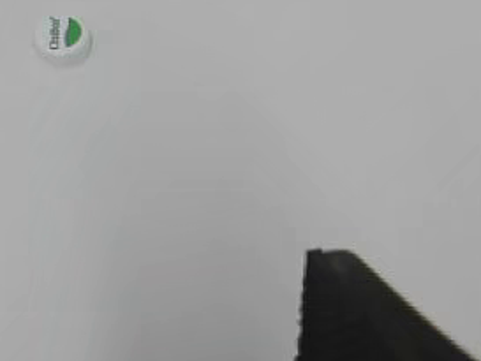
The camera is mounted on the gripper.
[request] For a two-finger grasp, how wide is the white cap, in centimeters? Format: JSON
[reply] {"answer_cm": 3}
